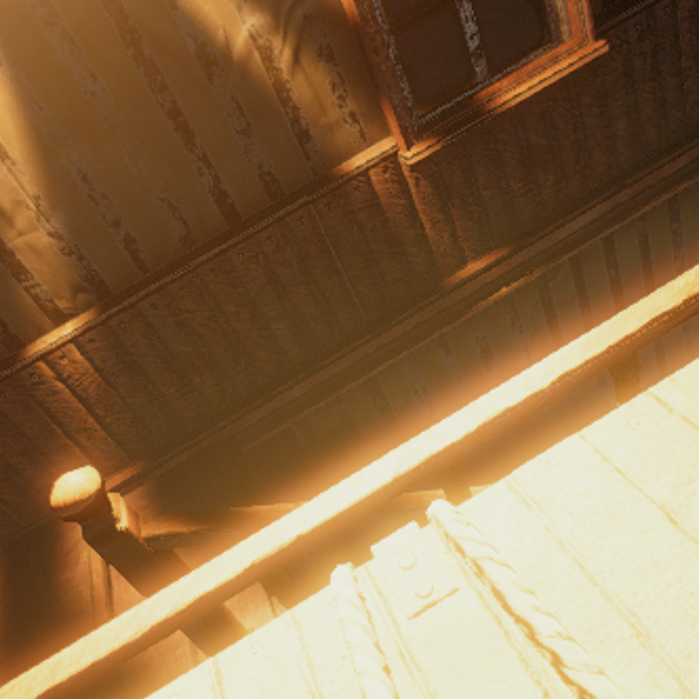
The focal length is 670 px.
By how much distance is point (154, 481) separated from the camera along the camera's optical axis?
340cm

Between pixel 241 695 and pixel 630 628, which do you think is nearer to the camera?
pixel 630 628

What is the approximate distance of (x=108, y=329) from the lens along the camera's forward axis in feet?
9.69

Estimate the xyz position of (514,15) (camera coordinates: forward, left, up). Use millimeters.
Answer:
(3635, -886, 1824)

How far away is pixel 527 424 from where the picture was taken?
435 cm

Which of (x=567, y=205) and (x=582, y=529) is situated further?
(x=567, y=205)

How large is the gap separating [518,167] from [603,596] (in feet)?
8.23

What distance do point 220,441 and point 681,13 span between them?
3.07m

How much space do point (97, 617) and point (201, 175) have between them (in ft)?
6.21

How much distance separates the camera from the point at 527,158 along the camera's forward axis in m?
3.35

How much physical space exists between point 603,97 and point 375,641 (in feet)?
9.65

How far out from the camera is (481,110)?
3050mm

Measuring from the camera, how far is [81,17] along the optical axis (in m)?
2.32

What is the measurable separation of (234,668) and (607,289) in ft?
11.0

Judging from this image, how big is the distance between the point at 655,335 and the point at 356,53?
177 cm

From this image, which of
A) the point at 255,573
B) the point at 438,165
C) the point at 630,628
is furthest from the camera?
the point at 438,165

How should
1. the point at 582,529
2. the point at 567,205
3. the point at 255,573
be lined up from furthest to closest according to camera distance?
the point at 567,205
the point at 255,573
the point at 582,529

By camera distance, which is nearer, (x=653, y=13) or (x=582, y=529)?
(x=582, y=529)

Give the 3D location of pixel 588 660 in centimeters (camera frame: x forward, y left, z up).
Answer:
(117, -38, -50)

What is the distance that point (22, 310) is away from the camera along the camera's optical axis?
2794 mm

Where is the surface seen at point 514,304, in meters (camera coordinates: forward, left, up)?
(3.87, -0.92, 0.27)

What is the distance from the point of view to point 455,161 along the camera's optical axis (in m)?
3.20

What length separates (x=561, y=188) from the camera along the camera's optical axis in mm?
3525
